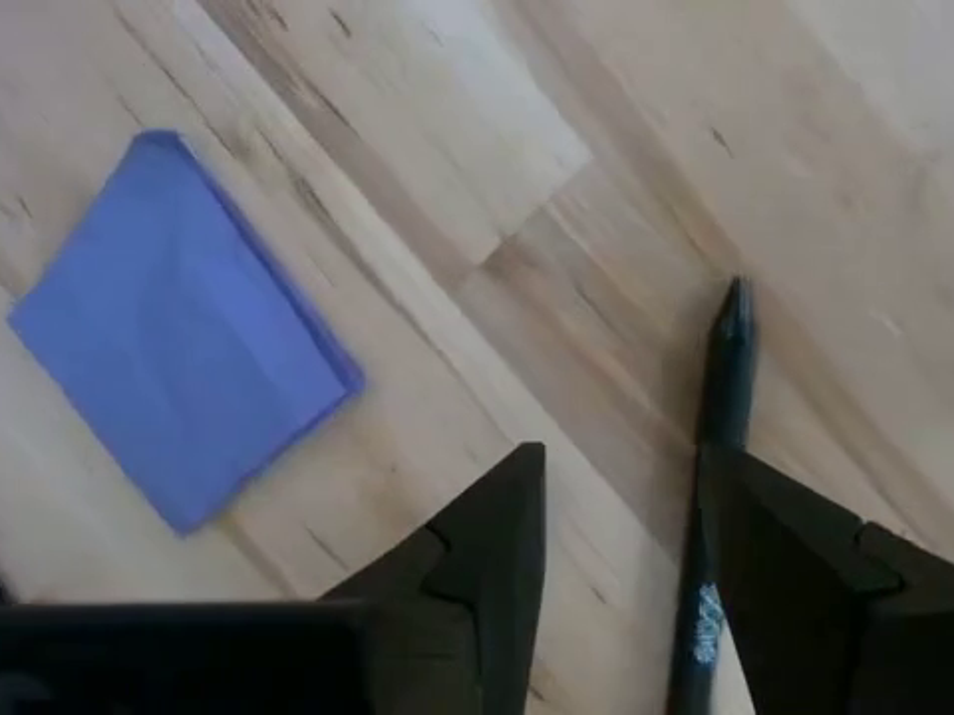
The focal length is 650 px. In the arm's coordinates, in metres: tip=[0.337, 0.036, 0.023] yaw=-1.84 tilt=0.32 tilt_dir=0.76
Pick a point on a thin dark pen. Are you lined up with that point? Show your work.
Thin dark pen: at (726, 392)
Where the gripper would land: (655, 421)
Error right in the image ≈ 0.014 m
Error up in the image ≈ 0.008 m
Image right, in the arm's axes = (cos(yaw), sin(yaw)) = (cos(-1.84), sin(-1.84)) = (-0.266, -0.964)
Image up, in the arm's axes = (-sin(yaw), cos(yaw)) = (0.964, -0.266)
Move = error right × image right + error up × image up = 0.014 × (-0.266, -0.964) + 0.008 × (0.964, -0.266) = (0.004, -0.016) m
New position = tip + move = (0.337, 0.036) + (0.004, -0.016) = (0.341, 0.020) m
Distance to move = √(0.004² + (-0.016)²) = 0.016 m
Lined up (within 0.02 m)? 0.016 < 0.02, so yes
